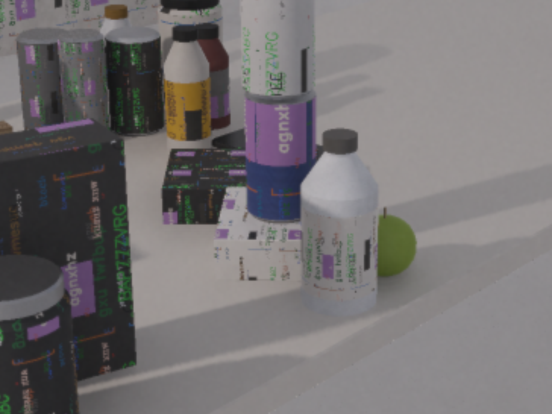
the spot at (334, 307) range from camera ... 1.11 metres.
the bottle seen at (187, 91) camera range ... 1.48 metres.
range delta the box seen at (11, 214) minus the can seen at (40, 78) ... -0.59 metres.
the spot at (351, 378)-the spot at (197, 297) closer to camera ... The spot at (197, 297).
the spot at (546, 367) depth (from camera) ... 2.57 metres.
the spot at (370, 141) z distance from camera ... 1.54 metres.
